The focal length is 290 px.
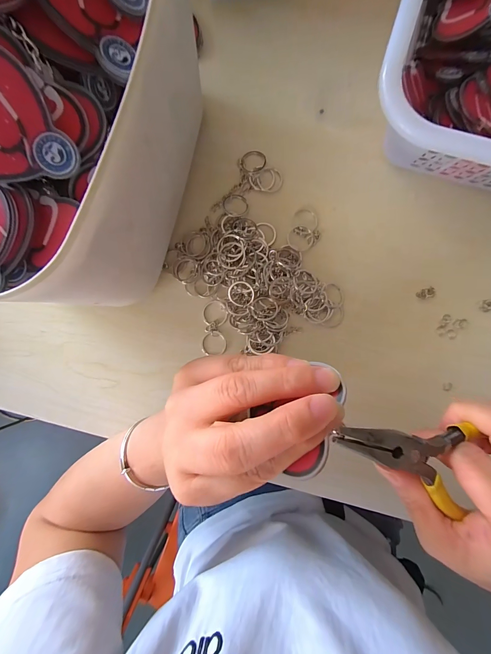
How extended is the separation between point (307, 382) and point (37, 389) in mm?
292

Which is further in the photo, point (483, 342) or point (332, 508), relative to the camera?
point (332, 508)

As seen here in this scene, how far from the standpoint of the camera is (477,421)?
0.15 m

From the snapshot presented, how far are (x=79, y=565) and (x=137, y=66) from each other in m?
0.32

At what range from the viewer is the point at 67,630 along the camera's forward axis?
0.601ft

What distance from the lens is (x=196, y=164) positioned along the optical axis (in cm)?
26.8

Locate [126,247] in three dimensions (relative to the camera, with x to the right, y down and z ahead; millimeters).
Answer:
(-75, -50, 184)

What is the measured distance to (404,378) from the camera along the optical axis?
0.26 m

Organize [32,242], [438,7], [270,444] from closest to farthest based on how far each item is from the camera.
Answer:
[270,444], [32,242], [438,7]

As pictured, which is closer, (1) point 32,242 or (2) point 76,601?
(1) point 32,242

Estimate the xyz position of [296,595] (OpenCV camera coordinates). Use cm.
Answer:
(3.7, 19.4, 21.0)

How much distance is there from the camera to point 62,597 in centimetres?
19.9

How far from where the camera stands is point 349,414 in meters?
0.26

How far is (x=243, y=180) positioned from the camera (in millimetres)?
277

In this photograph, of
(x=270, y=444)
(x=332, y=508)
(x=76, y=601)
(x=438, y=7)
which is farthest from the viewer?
(x=332, y=508)

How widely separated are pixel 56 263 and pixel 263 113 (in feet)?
0.81

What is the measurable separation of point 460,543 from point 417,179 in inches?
10.86

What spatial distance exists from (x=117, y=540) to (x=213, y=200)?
1.088 ft

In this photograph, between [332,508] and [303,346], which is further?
[332,508]

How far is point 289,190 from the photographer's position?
0.910 ft

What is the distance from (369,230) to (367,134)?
8.9 centimetres

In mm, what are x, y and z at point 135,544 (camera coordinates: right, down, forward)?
(-208, 413, 550)

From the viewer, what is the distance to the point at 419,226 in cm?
26.6
